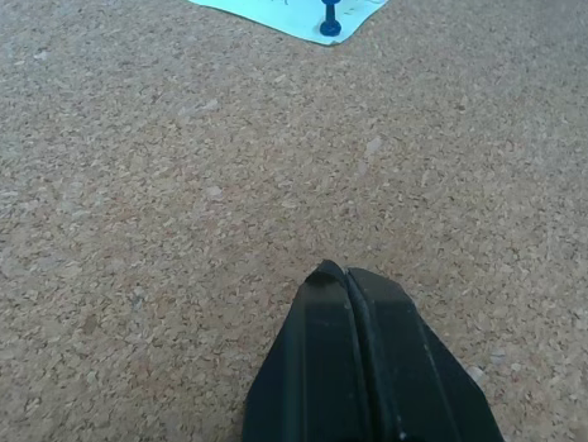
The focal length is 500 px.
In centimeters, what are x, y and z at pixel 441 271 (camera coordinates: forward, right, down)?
(11.2, 3.4, 1.2)

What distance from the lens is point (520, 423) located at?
90 mm

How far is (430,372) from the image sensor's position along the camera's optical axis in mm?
66

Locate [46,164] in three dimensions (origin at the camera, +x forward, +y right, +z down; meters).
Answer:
(0.130, -0.064, -0.015)

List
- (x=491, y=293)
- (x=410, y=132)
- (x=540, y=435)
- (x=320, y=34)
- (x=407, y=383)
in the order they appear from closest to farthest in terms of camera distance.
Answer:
(x=407, y=383)
(x=540, y=435)
(x=491, y=293)
(x=410, y=132)
(x=320, y=34)

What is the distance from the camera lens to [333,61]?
169 millimetres

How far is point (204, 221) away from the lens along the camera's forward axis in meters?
0.119

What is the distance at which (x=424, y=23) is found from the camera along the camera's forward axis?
0.623ft

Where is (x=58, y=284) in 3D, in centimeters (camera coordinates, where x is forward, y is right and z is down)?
(10.6, -5.0, 1.4)

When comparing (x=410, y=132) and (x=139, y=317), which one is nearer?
(x=139, y=317)

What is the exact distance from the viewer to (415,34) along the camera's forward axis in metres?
0.184

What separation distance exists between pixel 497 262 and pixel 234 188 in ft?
0.217

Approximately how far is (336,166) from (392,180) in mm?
15

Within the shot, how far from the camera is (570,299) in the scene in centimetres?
10.9

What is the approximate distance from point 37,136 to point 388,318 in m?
0.111

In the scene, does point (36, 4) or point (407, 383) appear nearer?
point (407, 383)

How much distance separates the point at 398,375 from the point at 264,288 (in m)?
0.048

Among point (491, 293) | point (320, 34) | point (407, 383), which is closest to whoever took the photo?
point (407, 383)

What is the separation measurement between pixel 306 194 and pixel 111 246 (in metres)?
0.048

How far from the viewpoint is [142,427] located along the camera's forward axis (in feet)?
0.284

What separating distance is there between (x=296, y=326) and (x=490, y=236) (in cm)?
6.3

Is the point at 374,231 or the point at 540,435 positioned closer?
the point at 540,435

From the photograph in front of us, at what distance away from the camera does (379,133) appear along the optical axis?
14.4 cm
